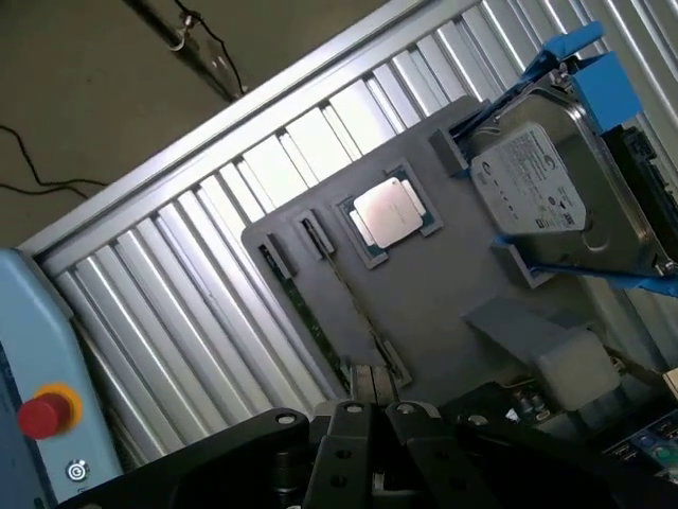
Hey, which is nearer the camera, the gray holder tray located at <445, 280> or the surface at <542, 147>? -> surface at <542, 147>
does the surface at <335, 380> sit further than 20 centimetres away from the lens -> yes
